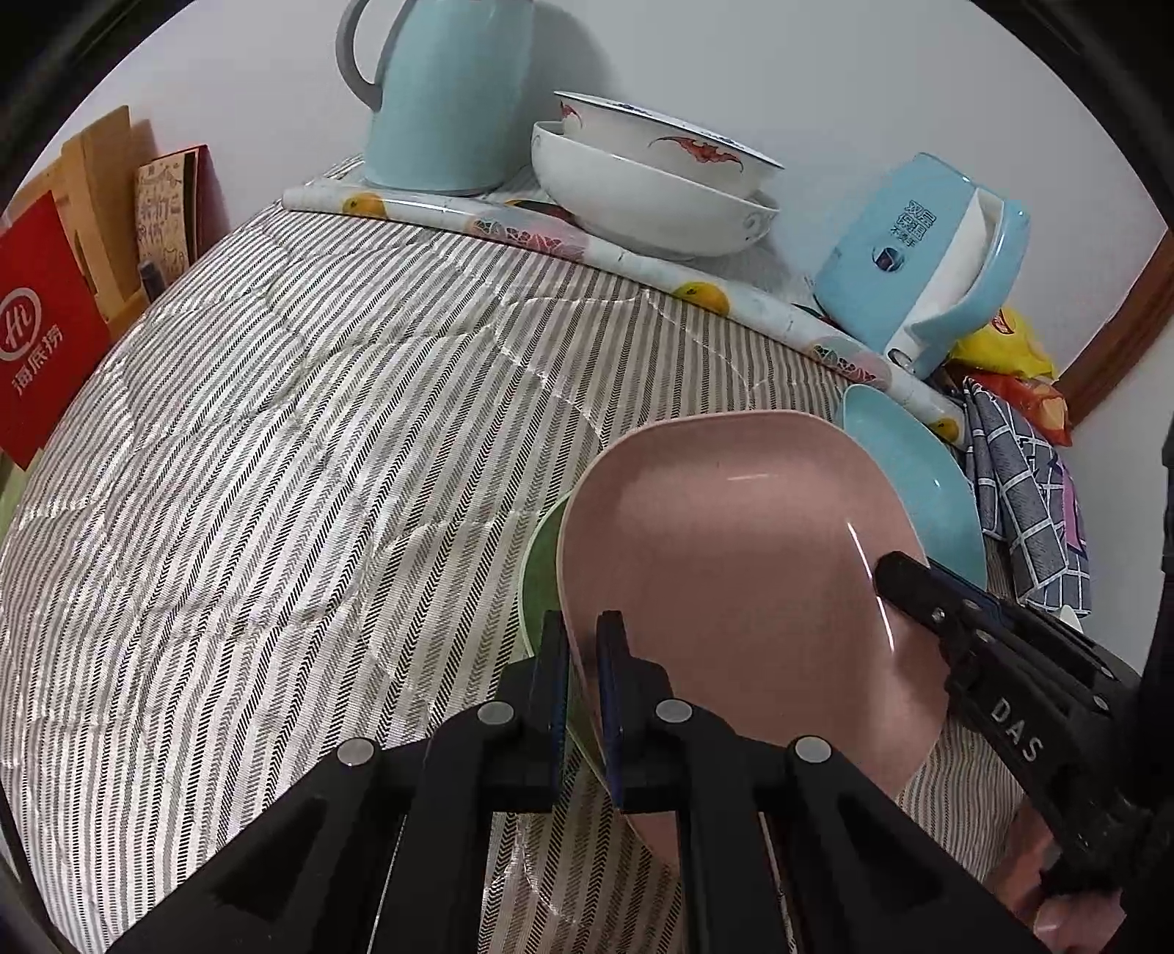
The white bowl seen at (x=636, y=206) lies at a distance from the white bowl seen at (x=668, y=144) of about 5 centimetres.
